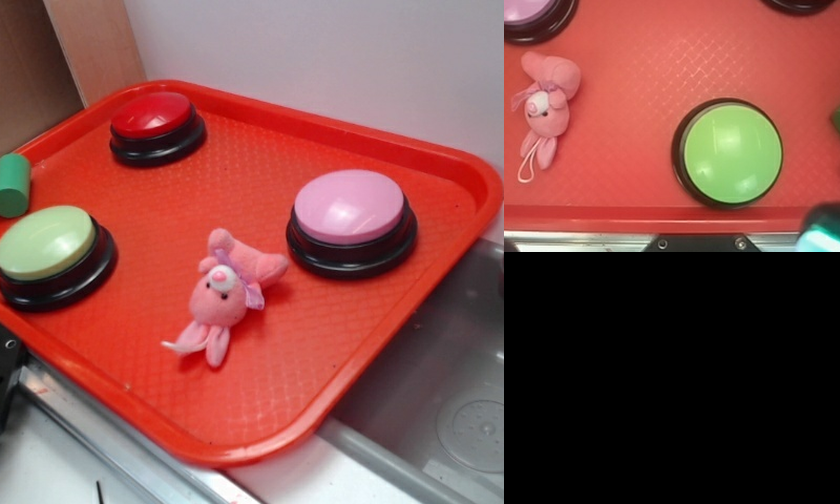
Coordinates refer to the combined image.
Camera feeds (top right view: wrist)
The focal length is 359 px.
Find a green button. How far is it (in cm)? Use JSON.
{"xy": [727, 152], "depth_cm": 25.9}
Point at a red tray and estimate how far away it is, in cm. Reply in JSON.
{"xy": [667, 20], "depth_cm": 29.8}
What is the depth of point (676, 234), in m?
0.28
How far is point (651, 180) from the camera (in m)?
0.29
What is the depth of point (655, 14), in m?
0.30
